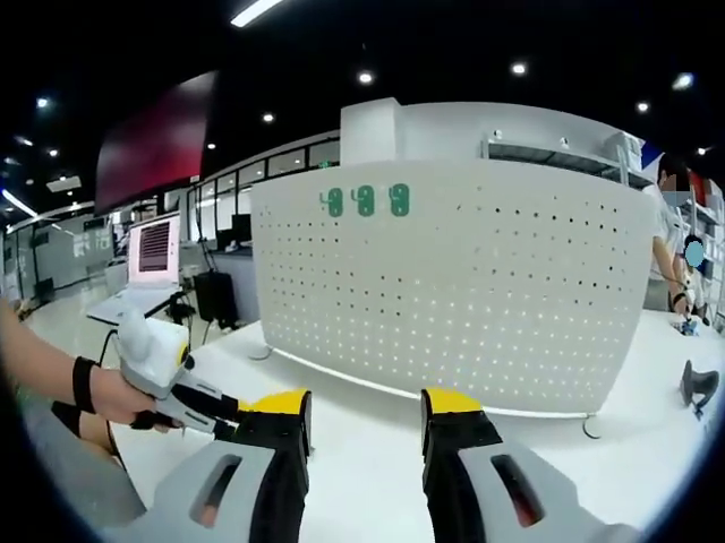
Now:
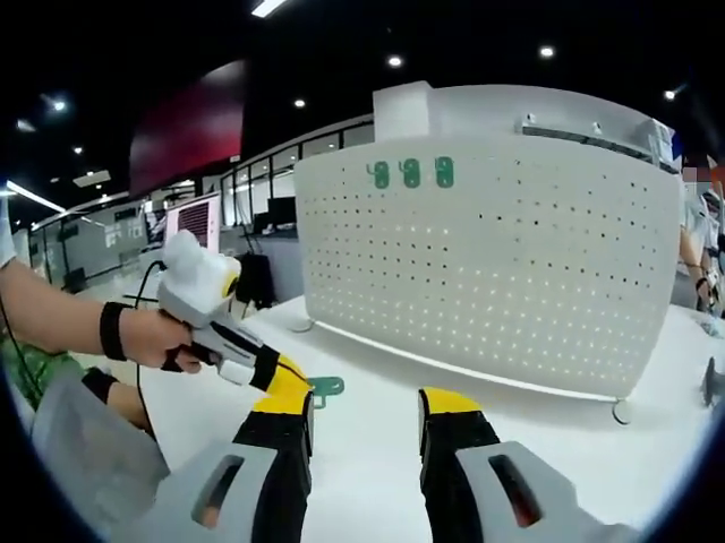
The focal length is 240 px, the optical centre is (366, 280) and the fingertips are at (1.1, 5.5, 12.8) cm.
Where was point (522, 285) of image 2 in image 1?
[481, 313]
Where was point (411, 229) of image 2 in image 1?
[365, 258]
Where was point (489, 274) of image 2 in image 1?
[446, 303]
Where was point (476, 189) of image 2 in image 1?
[434, 217]
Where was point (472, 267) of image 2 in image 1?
[428, 297]
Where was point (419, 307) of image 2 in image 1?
[375, 337]
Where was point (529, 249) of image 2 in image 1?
[490, 273]
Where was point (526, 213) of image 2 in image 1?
[487, 238]
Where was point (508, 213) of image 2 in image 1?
[467, 239]
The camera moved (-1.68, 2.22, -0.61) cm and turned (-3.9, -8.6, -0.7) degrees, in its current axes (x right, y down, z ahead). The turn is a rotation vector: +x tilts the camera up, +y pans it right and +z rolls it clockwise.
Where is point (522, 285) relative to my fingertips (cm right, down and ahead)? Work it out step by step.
In image 1: (481, 313)
Lens distortion: too large to triangulate
Estimated depth ≈ 27.6 cm
Right of the camera ≈ 21.3 cm
Down from the camera ≈ 0.7 cm
From the fingertips = (right, down, depth) - fingertips = (21.3, 0.7, 27.6) - (1.1, 5.5, 12.8) = (20.2, -4.8, 14.8) cm
Would closing now pinch that exact spot? no
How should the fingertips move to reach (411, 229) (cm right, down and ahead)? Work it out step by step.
In image 1: (365, 258)
Lens distortion: too large to triangulate
Estimated depth ≈ 35.1 cm
Right of the camera ≈ 6.9 cm
Down from the camera ≈ -7.7 cm
From the fingertips = (right, down, depth) - fingertips = (6.9, -7.7, 35.1) - (1.1, 5.5, 12.8) = (5.8, -13.2, 22.3) cm
Would closing now pinch that exact spot? no
